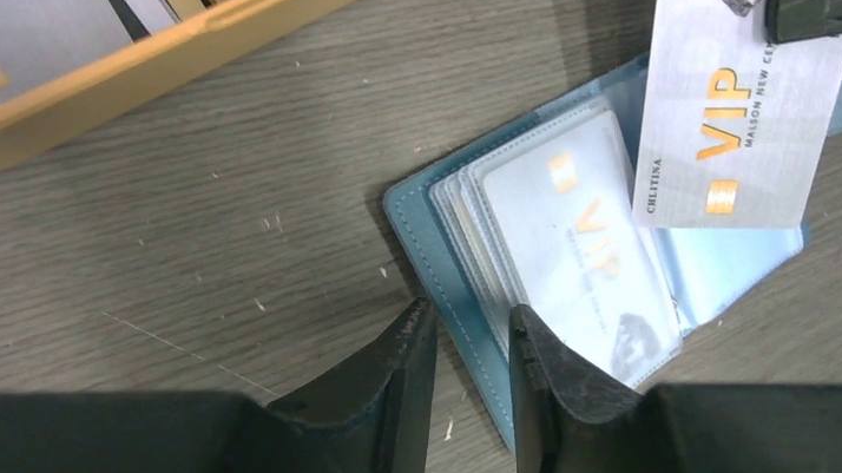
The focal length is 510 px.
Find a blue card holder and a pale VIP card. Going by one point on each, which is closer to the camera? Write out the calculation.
Blue card holder: at (716, 261), depth ≈ 19.1 cm
Pale VIP card: at (741, 93), depth ≈ 14.7 cm
Depths: 14.7 < 19.1
Answer: pale VIP card
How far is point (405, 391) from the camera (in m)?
0.089
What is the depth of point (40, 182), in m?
0.114
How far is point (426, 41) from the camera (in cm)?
14.5
